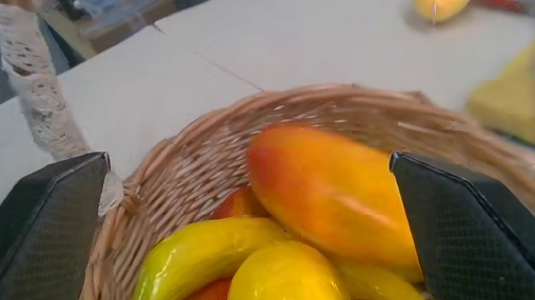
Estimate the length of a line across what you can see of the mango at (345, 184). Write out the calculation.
Physical size: about 5.2 cm
Edge pixels: (323, 248), (360, 143)
Size in the image = sqrt((360 - 323)^2 + (248 - 143)^2) = 111 px
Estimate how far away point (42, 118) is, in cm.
15.1
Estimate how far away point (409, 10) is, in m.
0.465
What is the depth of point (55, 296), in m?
0.071
